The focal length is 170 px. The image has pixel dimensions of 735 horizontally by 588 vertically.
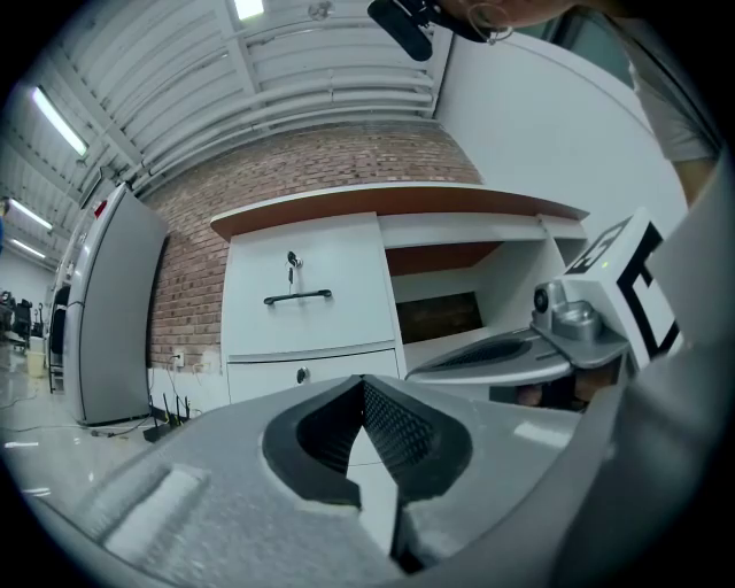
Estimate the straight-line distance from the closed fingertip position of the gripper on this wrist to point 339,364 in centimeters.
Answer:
17.0

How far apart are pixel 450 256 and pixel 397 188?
16.12 inches

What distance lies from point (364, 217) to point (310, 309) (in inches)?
8.32

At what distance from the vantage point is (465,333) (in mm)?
673

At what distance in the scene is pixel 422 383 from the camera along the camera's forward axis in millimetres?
105

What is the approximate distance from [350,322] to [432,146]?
5.965 feet

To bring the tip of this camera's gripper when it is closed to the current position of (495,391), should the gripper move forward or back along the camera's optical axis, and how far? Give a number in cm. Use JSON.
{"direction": "back", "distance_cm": 3.9}

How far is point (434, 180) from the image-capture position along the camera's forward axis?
110.9 centimetres

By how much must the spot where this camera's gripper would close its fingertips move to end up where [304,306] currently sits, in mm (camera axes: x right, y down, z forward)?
(-106, -29, 168)

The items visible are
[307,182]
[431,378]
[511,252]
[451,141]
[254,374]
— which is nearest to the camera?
[431,378]

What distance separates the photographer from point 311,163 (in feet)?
3.763

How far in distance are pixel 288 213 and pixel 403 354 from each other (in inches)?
13.20

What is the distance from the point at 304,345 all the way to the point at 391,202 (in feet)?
1.017

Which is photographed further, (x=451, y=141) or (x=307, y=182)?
(x=451, y=141)

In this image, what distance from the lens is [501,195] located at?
0.310 meters

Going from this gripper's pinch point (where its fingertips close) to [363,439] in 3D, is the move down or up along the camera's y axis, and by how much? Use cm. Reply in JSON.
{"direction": "down", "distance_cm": 18.3}

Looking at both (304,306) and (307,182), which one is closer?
(304,306)

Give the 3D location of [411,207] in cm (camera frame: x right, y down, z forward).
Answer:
(10.2, -18.0, 34.1)

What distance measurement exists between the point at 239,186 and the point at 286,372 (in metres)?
1.569

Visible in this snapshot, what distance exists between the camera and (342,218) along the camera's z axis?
1.106 ft

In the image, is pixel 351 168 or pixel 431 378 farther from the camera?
pixel 351 168

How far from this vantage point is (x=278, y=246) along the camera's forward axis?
0.316 metres

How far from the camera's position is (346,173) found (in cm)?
110.6

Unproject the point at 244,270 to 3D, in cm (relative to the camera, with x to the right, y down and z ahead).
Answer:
(-23.4, -4.1, 29.8)

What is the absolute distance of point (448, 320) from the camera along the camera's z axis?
816 millimetres

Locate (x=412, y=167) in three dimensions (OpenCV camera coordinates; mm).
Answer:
(379, -963, 1143)

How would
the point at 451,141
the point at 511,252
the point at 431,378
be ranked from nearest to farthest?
the point at 431,378 < the point at 511,252 < the point at 451,141
